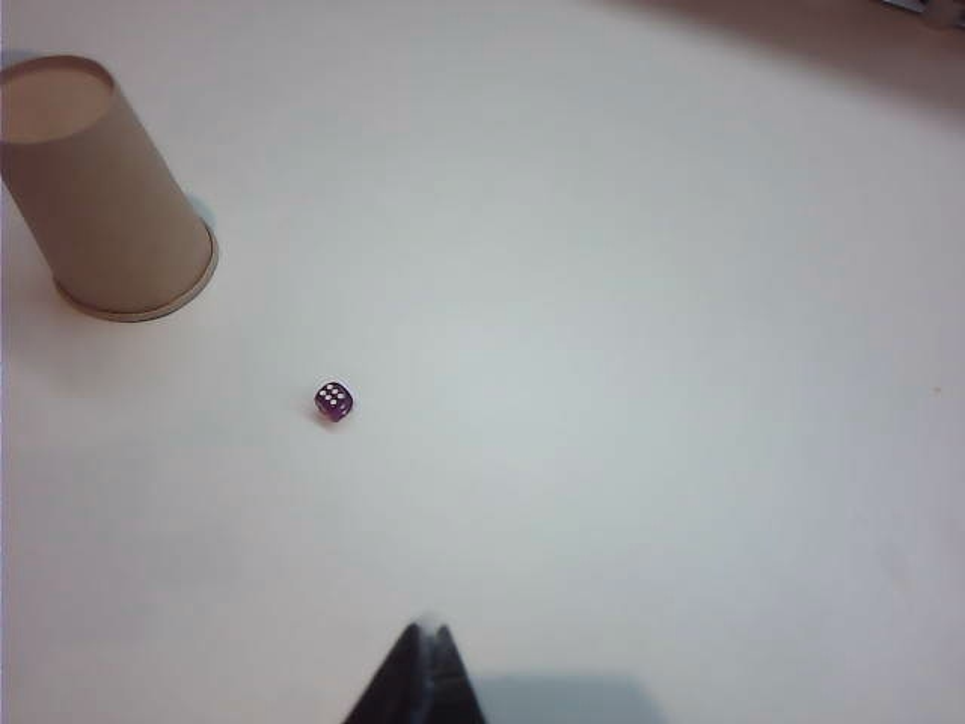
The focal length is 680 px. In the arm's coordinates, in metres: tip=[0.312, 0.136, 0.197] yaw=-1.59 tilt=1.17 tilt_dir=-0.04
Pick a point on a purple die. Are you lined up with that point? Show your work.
Purple die: at (335, 398)
Going straight down, the gripper lands: below the picture
Offset right in the picture ≈ -0.052 m
Offset up in the picture ≈ 0.128 m
Picture right, in the arm's axes = (cos(yaw), sin(yaw)) = (cos(-1.59), sin(-1.59)) = (-0.019, -1.000)
Picture up, in the arm's axes = (-sin(yaw), cos(yaw)) = (1.000, -0.019)
Move = offset right * picture right + offset up * picture up = -0.052 * (-0.019, -1.000) + 0.128 * (1.000, -0.019) = (0.129, 0.050) m
Target = tip + move = (0.312, 0.136) + (0.129, 0.050) = (0.441, 0.186) m
Distance to move = sqrt(0.129^2 + 0.050^2) = 0.138 m
Lined up (within 0.02 m)? 0.138 >= 0.02, so no
